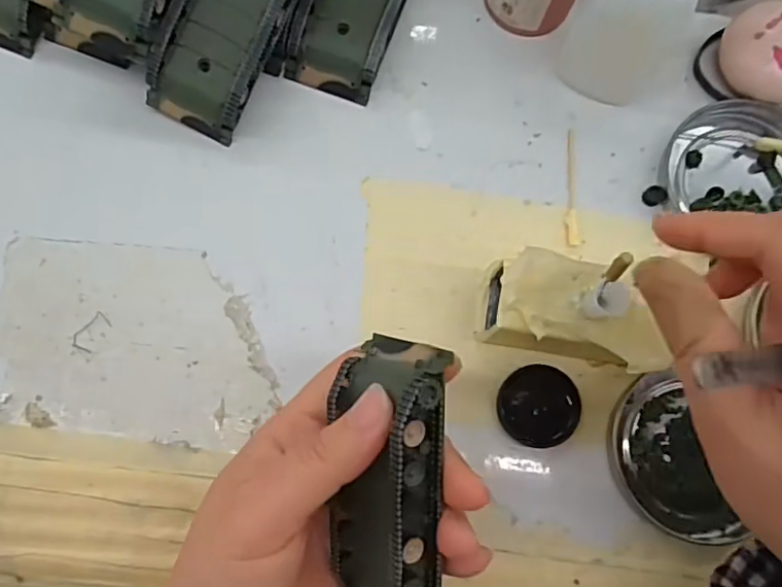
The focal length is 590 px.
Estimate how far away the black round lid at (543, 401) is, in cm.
26.5
